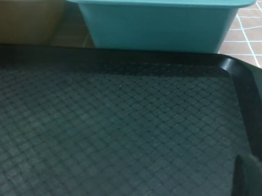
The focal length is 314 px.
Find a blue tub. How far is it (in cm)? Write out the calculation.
Position in the image: (155, 26)
Edge pixels: (79, 9), (238, 9)
Span in the image = 238 - 79 = 159 px
Real span ~ 18.6 cm
Distance from the camera = focal length * real span / span in the image = 314 * 18.6 / 159 = 36.7 cm
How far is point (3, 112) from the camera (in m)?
0.334
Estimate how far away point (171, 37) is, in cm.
41.2
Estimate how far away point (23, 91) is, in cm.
36.3
